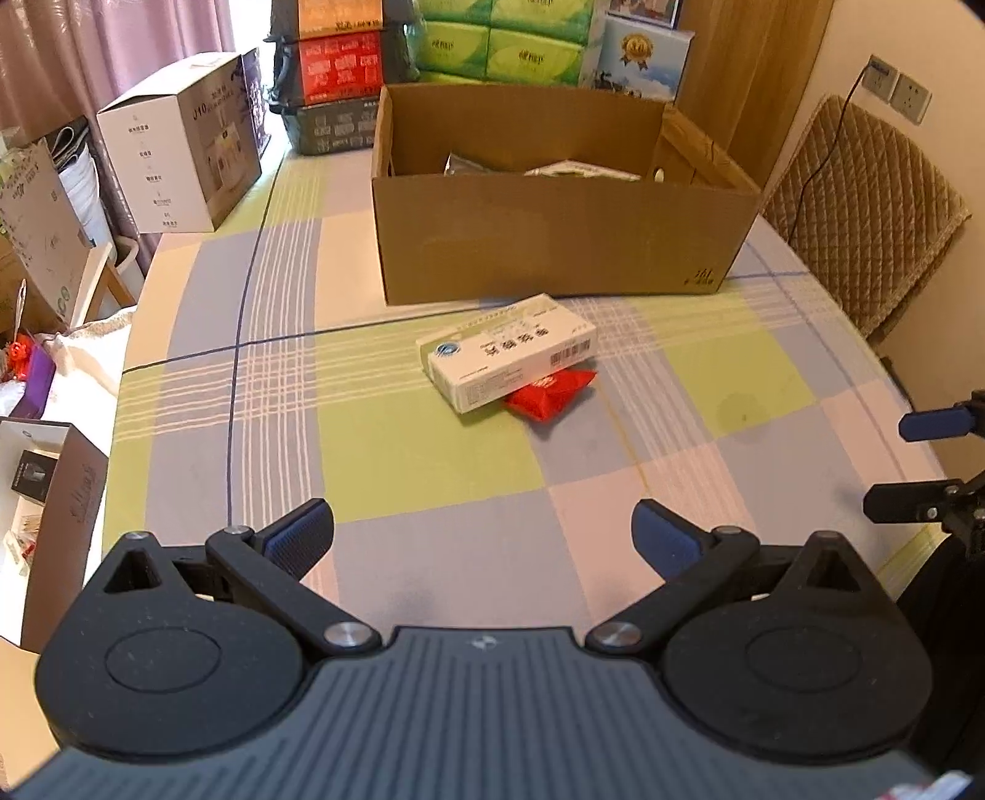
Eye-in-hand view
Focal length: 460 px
Operator: need distance the white appliance box at pixel column 182, row 145 to the open cardboard box at pixel column 562, row 240
A) 39.3 cm
B) 21.5 cm
C) 11.7 cm
D) 72.0 cm
Robot: A
Operator: Quick check: width of the red packet?
A) 2.7 cm
B) 1.6 cm
C) 4.7 cm
D) 0.9 cm
Robot: A
Operator: Straight-line distance, the blue carton at pixel column 646, row 59 to the red packet at pixel column 551, row 392?
A) 54.3 cm
B) 88.4 cm
Robot: A
